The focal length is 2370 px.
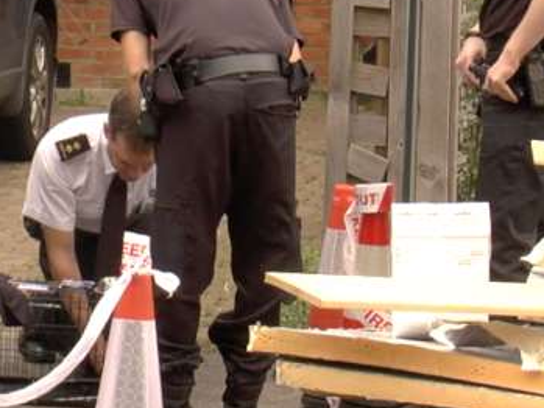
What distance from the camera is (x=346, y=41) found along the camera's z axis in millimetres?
9315

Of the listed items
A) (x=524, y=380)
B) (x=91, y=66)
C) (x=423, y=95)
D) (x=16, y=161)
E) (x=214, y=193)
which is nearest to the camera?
(x=524, y=380)

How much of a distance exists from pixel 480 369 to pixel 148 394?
2.81 ft

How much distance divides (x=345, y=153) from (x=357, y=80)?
0.97 ft

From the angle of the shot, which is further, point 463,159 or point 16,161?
point 16,161

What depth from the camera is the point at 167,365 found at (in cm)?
684

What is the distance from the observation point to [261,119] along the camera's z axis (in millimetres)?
6826

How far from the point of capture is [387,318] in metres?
7.02

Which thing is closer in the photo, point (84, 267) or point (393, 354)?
point (393, 354)

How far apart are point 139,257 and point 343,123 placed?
131 inches

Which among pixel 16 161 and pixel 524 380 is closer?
pixel 524 380

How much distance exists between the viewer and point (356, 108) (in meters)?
9.36

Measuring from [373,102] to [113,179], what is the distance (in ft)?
6.76

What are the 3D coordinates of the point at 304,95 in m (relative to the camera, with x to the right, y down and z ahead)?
(0.10, -0.32, 7.10)

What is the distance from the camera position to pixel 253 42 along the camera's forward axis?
6.86 meters

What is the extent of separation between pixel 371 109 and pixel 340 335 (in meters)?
3.75

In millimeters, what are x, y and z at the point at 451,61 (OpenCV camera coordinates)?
(667, -531, 8835)

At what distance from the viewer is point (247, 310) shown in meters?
7.03

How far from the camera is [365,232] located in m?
7.55

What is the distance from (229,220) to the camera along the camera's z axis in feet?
23.0

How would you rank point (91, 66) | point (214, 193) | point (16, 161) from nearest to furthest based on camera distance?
1. point (214, 193)
2. point (16, 161)
3. point (91, 66)

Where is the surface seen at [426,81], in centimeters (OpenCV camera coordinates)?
(58, -46, 887)

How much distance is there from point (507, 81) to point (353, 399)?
3.59 feet
